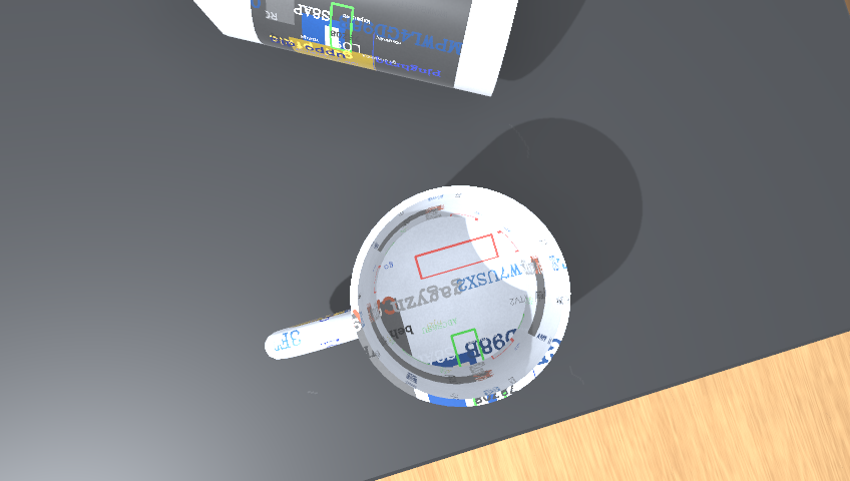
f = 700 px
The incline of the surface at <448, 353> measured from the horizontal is 0 degrees.
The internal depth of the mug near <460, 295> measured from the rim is 6.2 cm.
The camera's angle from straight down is 3 degrees.
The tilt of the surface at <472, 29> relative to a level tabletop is 41 degrees.
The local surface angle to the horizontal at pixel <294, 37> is 76 degrees.
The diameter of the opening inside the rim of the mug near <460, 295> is 6.9 cm.
